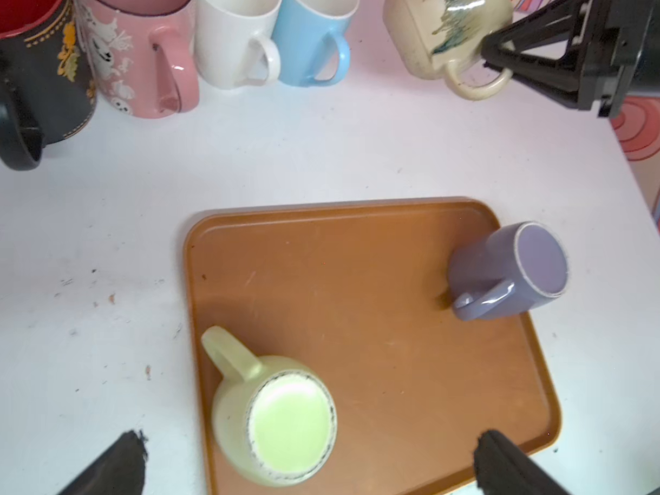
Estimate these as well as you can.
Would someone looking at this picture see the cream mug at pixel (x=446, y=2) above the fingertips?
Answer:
Yes
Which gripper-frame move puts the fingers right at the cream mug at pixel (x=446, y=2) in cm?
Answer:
Right 10.5 cm, up 12.0 cm, forward 26.6 cm
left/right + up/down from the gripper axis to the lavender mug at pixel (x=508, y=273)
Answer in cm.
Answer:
Right 19.0 cm, down 8.9 cm
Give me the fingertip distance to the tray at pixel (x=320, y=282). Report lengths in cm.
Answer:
About 26.7 cm
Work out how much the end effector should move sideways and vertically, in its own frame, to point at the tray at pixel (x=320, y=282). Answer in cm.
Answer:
Right 1.1 cm, down 10.4 cm
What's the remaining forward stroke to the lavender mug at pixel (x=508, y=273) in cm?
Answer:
About 23.8 cm
